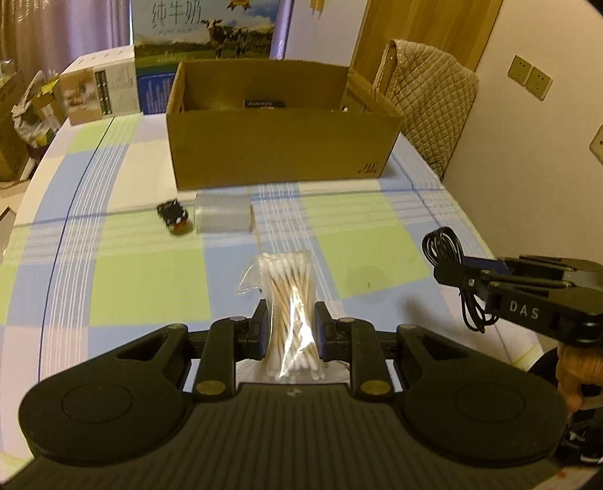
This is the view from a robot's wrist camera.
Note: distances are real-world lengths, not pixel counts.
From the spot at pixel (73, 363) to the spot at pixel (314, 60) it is 115.9 cm.
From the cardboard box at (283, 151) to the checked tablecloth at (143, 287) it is 25.0 cm.
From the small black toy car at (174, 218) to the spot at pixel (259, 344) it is 27.5 cm.
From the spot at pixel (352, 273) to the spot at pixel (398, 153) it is 33.3 cm.
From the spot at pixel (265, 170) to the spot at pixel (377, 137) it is 17.5 cm.
